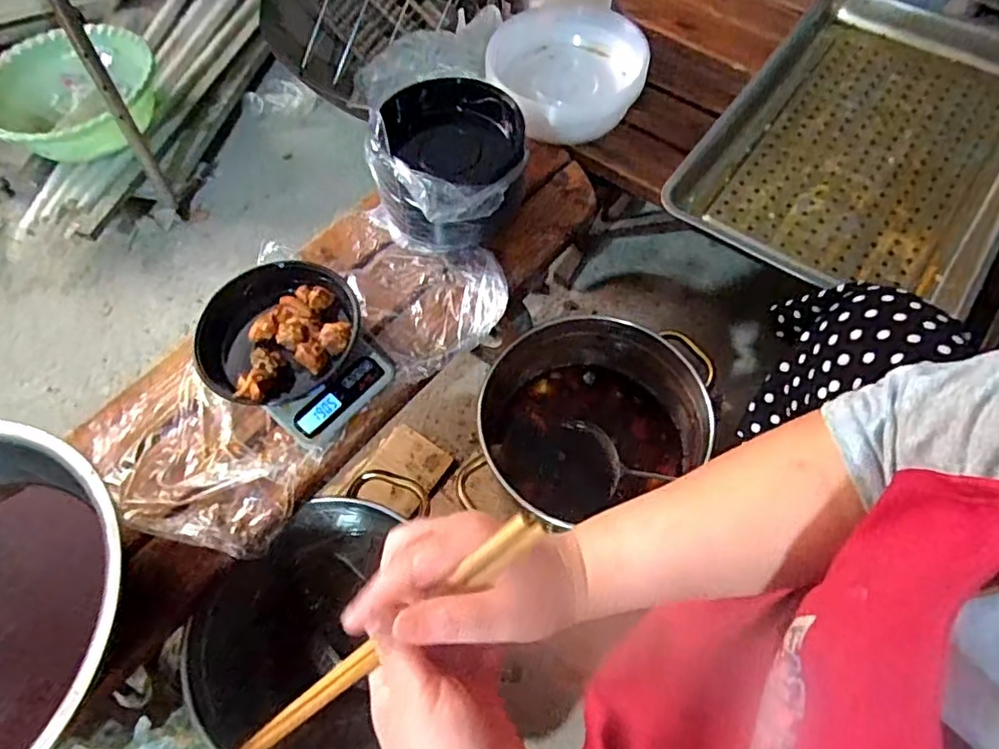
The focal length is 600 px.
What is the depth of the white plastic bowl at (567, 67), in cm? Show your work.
Opposite edges: (485, 72), (648, 72)
Physical size: about 26.3 cm
Size in the image = 648 - 485 = 163 px
Depth = focal length * physical size / size in the image = 600 * 26.3 / 163 = 96.8 cm
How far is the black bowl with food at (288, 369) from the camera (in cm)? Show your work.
Opposite edges: (194, 332), (360, 332)
Physical size: about 20.7 cm
Size in the image = 360 - 194 = 166 px
Depth = focal length * physical size / size in the image = 600 * 20.7 / 166 = 74.8 cm
